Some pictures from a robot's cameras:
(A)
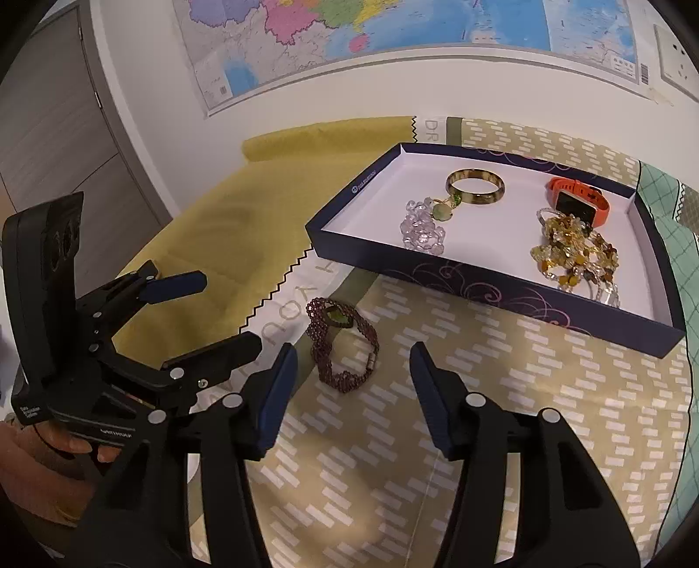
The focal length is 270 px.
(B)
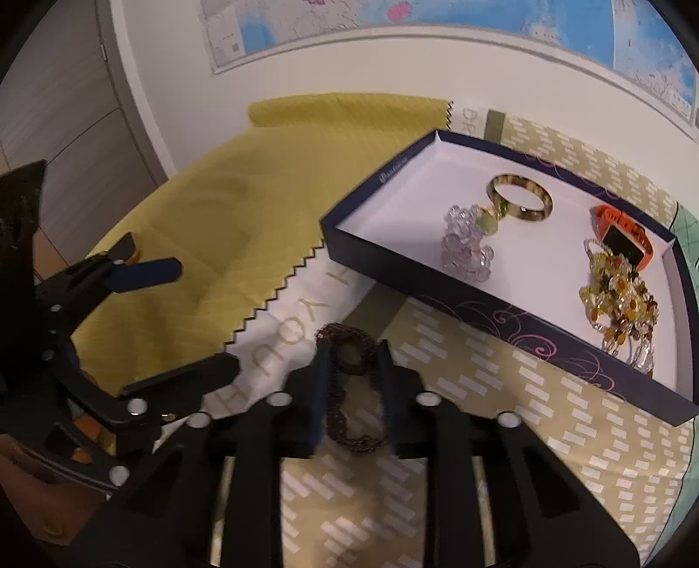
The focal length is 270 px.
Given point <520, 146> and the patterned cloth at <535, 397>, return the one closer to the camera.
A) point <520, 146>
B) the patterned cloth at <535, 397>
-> B) the patterned cloth at <535, 397>
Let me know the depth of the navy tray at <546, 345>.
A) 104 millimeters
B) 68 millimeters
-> A) 104 millimeters
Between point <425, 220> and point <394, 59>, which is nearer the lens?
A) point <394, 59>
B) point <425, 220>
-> B) point <425, 220>
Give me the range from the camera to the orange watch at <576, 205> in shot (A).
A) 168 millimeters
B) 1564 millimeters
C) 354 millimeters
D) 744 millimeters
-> A) 168 millimeters
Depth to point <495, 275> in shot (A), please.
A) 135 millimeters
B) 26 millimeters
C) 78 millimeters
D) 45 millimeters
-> A) 135 millimeters
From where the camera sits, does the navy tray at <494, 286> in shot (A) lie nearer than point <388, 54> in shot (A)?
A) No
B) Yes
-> B) Yes
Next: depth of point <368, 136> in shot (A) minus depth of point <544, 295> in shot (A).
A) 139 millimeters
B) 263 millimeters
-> B) 263 millimeters
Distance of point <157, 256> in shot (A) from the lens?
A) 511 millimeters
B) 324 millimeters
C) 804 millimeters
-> B) 324 millimeters
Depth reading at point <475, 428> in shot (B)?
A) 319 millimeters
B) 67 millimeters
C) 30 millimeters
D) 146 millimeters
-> B) 67 millimeters
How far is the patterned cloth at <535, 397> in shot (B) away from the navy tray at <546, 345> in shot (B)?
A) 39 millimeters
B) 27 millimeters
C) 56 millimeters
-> B) 27 millimeters
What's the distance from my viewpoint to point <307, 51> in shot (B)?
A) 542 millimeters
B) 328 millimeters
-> B) 328 millimeters
